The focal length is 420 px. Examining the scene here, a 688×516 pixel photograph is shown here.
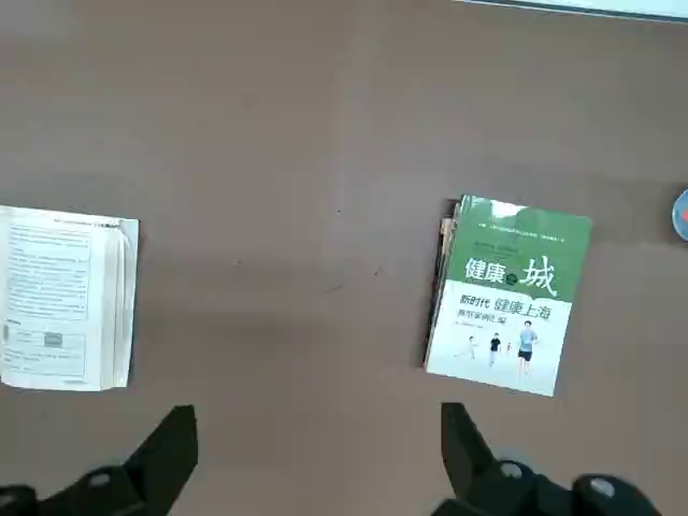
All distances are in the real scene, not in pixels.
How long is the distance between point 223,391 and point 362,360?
8.07 inches

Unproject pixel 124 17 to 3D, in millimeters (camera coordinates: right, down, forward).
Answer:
(-298, -326, 556)

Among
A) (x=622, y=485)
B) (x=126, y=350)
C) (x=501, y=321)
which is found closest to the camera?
(x=622, y=485)

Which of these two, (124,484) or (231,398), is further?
(231,398)

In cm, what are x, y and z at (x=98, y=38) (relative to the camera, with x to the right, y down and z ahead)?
(-33.3, -29.9, 55.7)

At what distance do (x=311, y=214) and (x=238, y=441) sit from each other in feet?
1.128

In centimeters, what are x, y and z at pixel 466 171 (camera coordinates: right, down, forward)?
(16.6, -12.2, 57.2)

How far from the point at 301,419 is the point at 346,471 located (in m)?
0.102

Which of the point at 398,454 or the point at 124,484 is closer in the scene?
the point at 124,484

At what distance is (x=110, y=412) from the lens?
59.5 centimetres

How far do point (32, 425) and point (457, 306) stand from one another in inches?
24.62

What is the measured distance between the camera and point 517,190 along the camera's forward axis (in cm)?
57.4

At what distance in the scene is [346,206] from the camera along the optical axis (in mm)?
575

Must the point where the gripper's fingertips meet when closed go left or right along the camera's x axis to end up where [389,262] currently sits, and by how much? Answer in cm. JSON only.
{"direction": "right", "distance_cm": 7.0}

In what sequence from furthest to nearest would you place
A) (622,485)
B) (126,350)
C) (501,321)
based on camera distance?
(126,350)
(501,321)
(622,485)

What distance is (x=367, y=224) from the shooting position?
57.7cm

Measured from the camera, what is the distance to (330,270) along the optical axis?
582mm

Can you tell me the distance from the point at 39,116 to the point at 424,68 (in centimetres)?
52.9

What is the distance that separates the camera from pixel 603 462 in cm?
60.3

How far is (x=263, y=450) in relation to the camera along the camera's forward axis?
0.601m

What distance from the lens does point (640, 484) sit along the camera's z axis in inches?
23.83

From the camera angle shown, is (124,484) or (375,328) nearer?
(124,484)

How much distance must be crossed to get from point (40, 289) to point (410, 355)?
20.02 inches

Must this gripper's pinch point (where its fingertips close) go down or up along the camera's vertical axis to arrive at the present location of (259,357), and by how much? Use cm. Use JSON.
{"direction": "down", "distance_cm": 8.4}

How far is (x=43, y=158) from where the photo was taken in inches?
22.37

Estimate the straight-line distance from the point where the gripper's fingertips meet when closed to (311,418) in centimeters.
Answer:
47.6

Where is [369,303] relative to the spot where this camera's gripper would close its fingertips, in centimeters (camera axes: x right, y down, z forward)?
(4.2, 0.7, 43.0)
